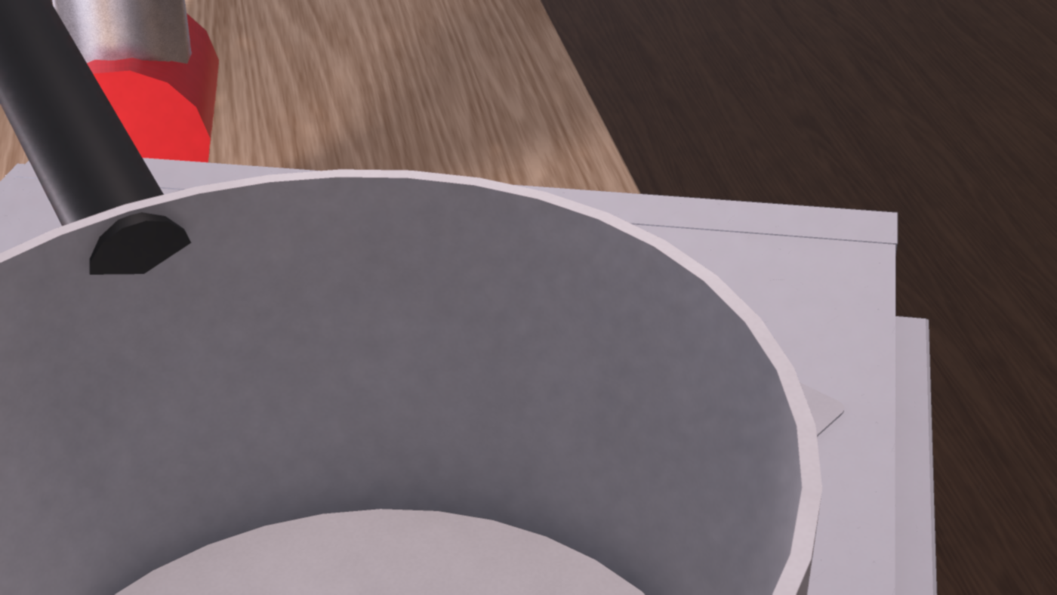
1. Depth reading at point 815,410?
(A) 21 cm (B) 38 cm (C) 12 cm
B
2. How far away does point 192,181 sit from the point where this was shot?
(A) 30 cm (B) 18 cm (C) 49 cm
C
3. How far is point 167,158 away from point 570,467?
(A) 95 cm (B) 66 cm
B
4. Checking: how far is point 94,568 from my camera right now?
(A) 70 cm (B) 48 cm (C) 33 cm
C
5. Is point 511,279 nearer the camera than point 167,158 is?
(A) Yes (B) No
A
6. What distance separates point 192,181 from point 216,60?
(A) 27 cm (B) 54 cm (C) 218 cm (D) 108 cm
B
